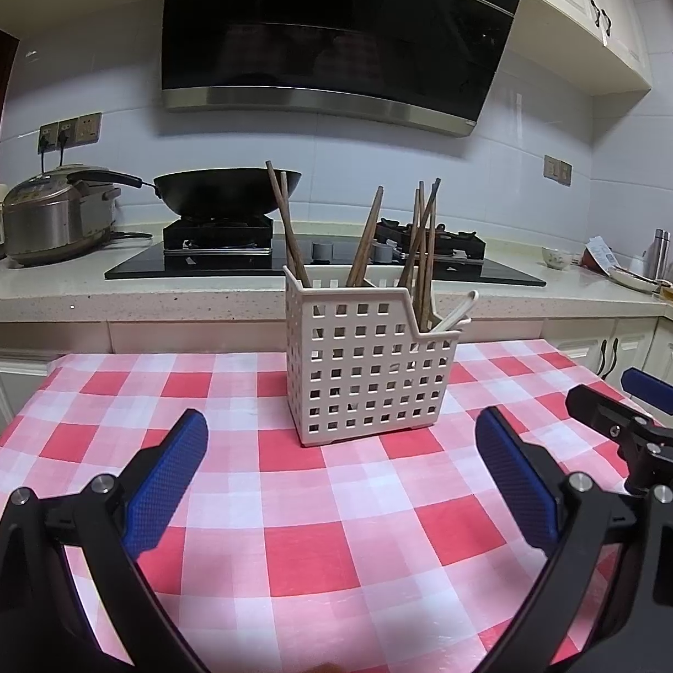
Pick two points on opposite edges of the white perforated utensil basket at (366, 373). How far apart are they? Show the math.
Real size ~ 16.2 cm
Opposite edges: (372, 266), (375, 433)
Size in the image = sqrt((375 - 372)**2 + (433 - 266)**2) = 167 px
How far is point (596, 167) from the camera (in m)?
1.079
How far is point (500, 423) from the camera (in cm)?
9.1
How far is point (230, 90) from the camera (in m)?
0.703
